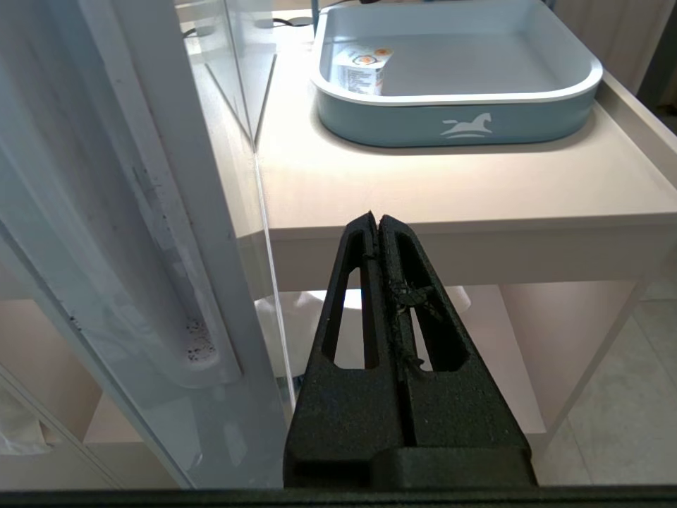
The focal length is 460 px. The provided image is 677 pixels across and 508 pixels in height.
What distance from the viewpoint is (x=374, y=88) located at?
0.56m

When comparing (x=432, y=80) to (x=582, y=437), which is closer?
(x=432, y=80)

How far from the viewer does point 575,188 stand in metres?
0.46

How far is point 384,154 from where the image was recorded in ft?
1.70

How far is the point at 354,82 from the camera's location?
553 millimetres

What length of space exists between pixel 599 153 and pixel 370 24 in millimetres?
424

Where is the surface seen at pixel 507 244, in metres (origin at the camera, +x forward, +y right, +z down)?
(0.457, 0.167, -0.009)

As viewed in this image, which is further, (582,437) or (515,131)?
(582,437)

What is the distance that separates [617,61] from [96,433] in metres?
1.30

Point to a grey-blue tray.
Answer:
[458, 105]

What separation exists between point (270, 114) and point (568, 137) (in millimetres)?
361

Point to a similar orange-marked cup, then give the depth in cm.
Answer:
[364, 70], 54.5 cm

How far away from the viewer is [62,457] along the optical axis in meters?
0.84

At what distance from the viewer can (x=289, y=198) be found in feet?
1.54

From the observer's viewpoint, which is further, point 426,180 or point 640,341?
point 640,341

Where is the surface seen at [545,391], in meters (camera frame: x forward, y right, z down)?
(0.777, 0.351, 0.234)

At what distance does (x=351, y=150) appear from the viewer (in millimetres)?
528

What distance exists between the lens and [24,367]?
2.217 ft

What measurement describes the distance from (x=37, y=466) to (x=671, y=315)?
1683 mm
